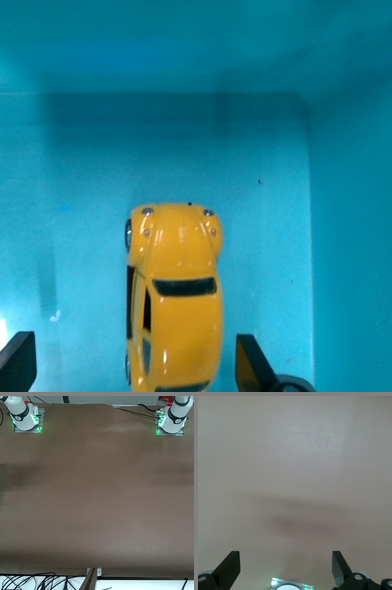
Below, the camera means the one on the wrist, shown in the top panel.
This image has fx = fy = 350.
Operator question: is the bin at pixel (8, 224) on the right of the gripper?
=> no
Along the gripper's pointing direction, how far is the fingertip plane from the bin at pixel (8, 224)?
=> 4.0 centimeters
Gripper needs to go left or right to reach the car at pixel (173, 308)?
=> right
